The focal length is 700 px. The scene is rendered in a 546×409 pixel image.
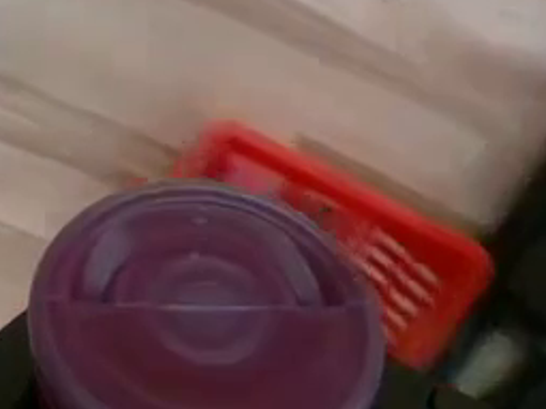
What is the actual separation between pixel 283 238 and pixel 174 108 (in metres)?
0.210

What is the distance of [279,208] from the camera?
77mm

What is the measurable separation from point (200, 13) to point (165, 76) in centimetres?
2.7

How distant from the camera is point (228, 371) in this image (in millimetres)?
65

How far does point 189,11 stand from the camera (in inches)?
10.47

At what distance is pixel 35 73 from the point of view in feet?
0.848

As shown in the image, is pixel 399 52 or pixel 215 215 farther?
pixel 399 52

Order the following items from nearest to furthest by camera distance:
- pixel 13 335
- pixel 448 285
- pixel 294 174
pixel 13 335 < pixel 294 174 < pixel 448 285

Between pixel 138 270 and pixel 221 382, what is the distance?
1.4 centimetres

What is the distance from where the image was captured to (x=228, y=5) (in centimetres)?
26.9

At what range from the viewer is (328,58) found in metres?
0.285

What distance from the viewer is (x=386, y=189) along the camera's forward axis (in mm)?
310

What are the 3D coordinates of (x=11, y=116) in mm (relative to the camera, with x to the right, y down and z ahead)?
(-102, -35, 261)

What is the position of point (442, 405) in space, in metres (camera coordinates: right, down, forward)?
(0.016, 0.020, 0.075)

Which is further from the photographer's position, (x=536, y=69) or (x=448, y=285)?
(x=536, y=69)

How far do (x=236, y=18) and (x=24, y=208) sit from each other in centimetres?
11.4

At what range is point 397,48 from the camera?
291 mm

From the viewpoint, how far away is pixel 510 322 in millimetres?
326

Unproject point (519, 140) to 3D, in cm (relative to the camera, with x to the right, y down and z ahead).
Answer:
(9.8, -2.6, 31.7)

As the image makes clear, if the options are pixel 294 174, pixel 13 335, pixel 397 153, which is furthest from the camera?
pixel 397 153

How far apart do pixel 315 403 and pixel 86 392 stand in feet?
0.069
